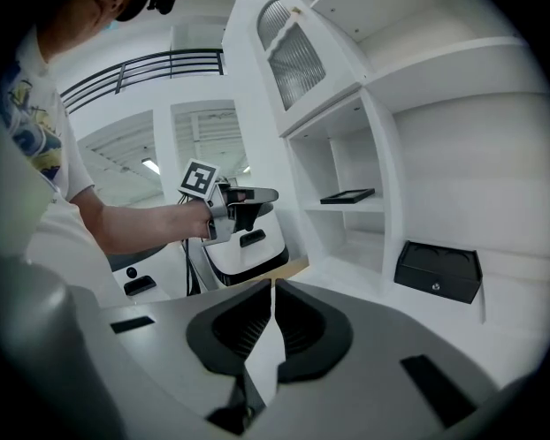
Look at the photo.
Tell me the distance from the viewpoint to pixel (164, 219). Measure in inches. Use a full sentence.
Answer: The z-distance from the camera to pixel (164, 219) is 7.8 in.
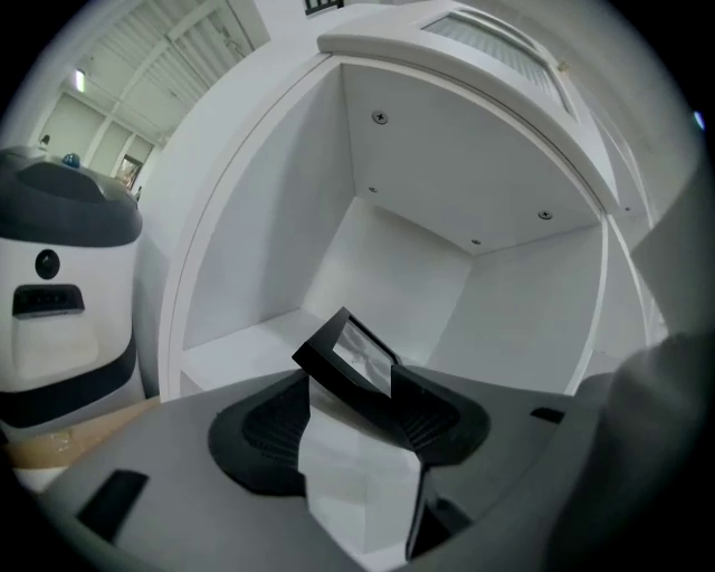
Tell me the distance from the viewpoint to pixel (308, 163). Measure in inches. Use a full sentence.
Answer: The z-distance from the camera to pixel (308, 163) is 4.5 in.
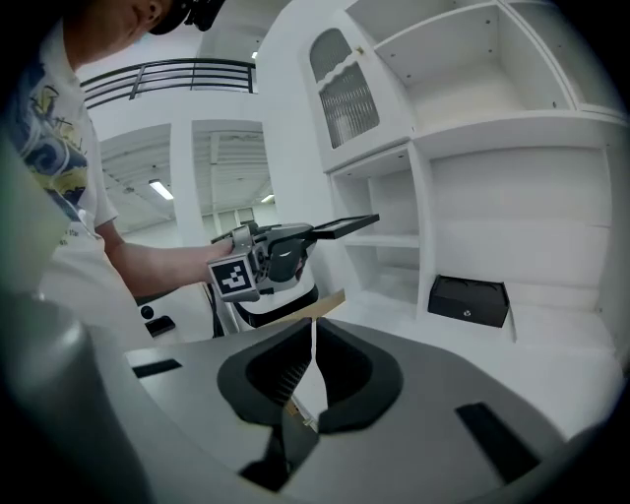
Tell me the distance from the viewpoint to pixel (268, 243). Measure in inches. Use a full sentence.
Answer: The z-distance from the camera to pixel (268, 243) is 9.7 in.
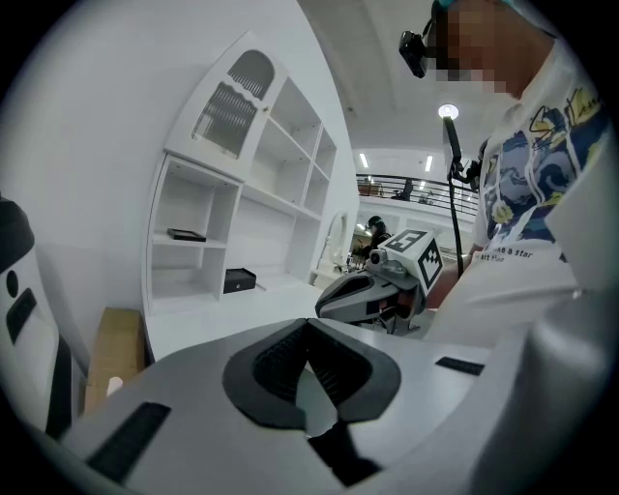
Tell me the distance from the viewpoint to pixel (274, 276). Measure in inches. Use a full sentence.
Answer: The z-distance from the camera to pixel (274, 276) is 40.7 in.
